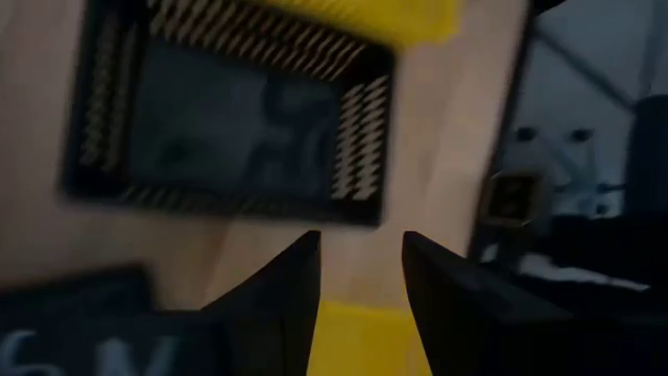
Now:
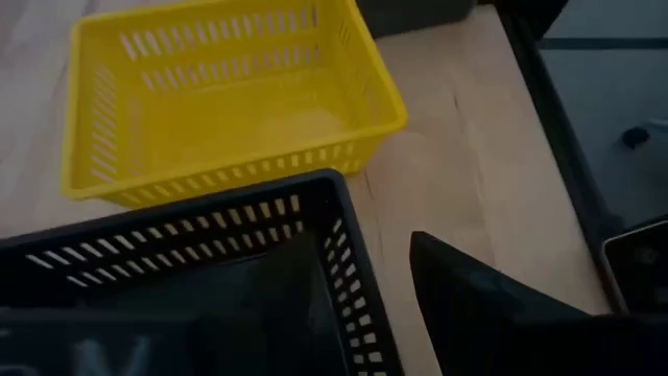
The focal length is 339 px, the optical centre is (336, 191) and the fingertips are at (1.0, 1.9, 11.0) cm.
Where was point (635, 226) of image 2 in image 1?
[516, 172]
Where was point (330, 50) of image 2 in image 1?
out of view
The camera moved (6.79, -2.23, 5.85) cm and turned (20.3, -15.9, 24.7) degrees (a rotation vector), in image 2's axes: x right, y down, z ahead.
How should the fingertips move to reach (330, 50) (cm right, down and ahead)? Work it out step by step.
Same point in image 1: out of view, so can't triangulate
Depth by eye ≈ 24.3 cm
Right of the camera = (x - centre x) * depth / focal length = (330 - 336) * 24.3 / 339 = -0.4 cm
Down from the camera = (y - centre y) * depth / focal length = (50 - 191) * 24.3 / 339 = -10.1 cm
Offset = (right, down, depth) - fingertips = (-0.4, -10.1, 24.3) - (1.0, 1.9, 11.0) = (-1.4, -12.0, 13.3) cm
Between the fingers? no
